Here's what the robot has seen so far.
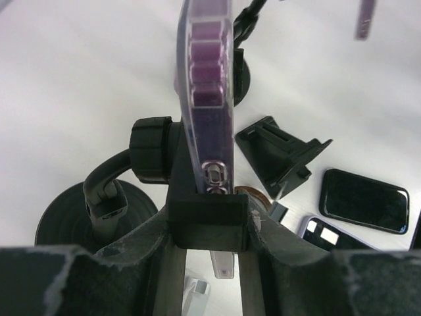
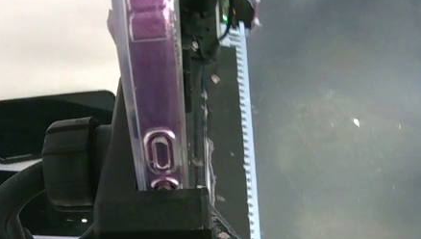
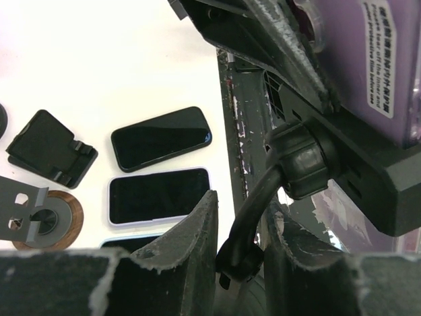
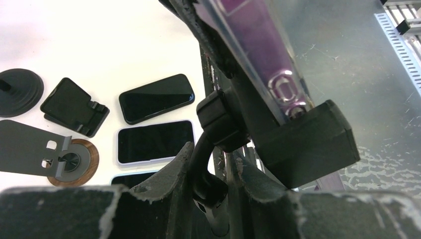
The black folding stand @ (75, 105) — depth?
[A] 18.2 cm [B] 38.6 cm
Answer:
[B]
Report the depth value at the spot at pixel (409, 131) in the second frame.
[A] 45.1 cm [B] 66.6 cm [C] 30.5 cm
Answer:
[B]
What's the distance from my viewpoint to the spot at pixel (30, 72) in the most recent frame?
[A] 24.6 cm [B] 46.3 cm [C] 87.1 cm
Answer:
[B]
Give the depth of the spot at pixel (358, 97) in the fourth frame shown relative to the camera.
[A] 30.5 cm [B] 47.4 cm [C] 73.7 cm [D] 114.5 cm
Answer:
[B]
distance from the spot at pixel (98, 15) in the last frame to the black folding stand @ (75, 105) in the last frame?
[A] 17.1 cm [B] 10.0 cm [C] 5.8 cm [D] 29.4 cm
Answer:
[D]
